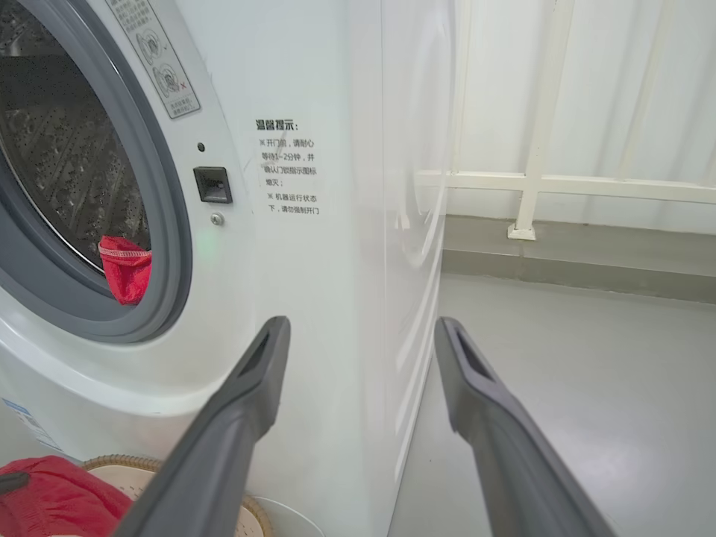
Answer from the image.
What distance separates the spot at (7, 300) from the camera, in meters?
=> 0.383 meters
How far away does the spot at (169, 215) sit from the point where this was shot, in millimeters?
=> 239 millimeters
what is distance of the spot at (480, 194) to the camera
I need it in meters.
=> 1.026 meters
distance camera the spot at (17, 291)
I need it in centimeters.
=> 36.4 centimeters
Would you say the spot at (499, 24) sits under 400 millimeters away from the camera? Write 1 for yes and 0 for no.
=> 0
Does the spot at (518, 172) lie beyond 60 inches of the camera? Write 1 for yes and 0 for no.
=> 0
